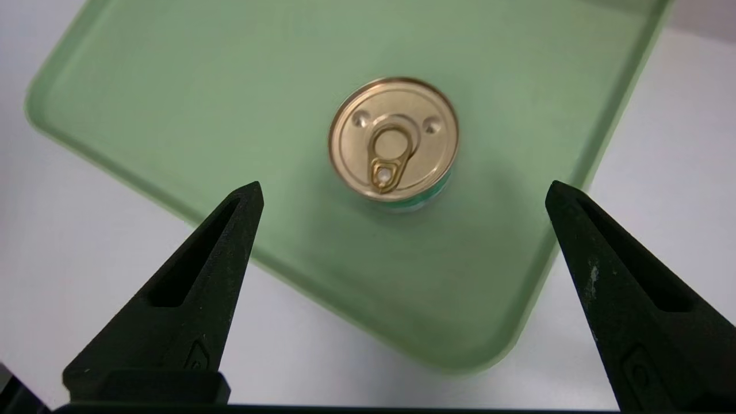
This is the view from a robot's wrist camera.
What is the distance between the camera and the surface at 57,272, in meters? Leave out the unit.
0.251
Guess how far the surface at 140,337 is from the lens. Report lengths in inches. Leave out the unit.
2.6
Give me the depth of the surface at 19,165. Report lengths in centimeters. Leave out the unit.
28.1
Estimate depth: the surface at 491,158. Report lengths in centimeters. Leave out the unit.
20.9
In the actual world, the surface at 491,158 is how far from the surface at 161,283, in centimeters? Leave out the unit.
17.8
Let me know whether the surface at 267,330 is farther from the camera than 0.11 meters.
yes
